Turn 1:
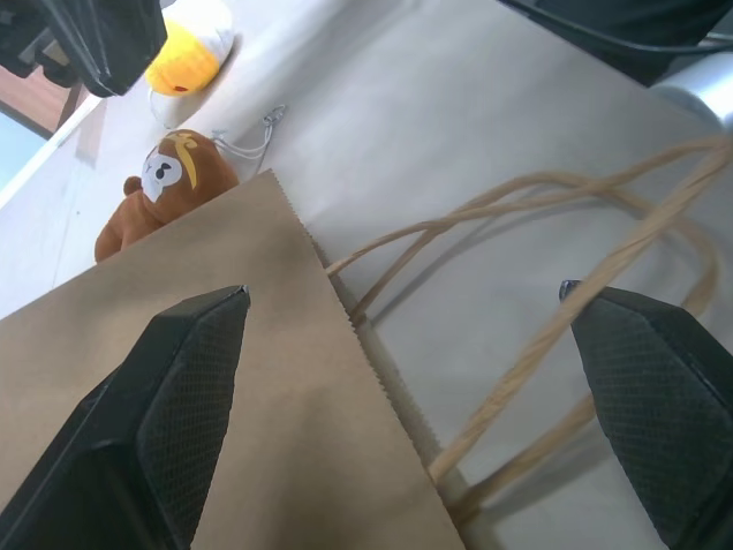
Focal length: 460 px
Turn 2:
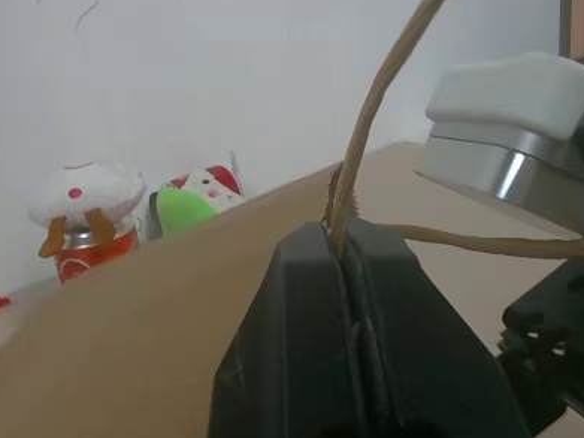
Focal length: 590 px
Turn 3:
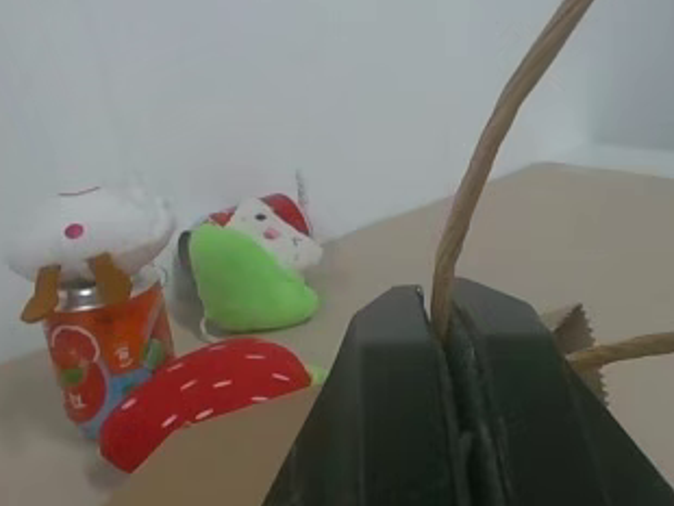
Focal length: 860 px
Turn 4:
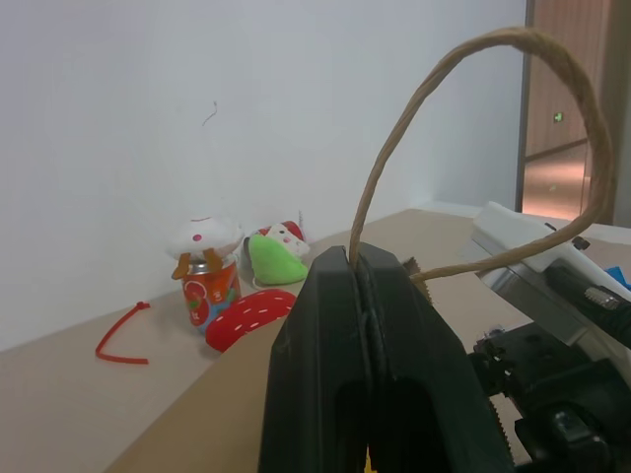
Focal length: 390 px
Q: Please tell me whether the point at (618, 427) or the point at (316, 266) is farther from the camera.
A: The point at (618, 427).
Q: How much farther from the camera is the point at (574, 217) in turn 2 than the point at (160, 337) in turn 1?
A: 51 mm.
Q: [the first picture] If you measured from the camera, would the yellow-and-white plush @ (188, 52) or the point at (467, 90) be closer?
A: The point at (467, 90).
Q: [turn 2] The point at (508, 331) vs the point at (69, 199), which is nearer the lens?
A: The point at (508, 331).
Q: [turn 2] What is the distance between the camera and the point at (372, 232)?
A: 83 mm.
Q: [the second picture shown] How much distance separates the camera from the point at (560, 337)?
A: 131 mm.
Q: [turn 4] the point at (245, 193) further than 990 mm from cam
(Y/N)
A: N.
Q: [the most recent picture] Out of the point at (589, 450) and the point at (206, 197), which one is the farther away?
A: The point at (206, 197).
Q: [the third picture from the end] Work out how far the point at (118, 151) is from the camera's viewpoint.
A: 572 mm.
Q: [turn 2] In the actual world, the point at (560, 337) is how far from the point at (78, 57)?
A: 510 mm.
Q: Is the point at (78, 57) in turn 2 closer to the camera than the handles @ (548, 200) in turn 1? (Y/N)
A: N.
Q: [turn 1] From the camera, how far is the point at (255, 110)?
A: 287 mm.
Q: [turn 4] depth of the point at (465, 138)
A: 895 mm.
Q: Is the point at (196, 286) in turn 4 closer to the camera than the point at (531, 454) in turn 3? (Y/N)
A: N.
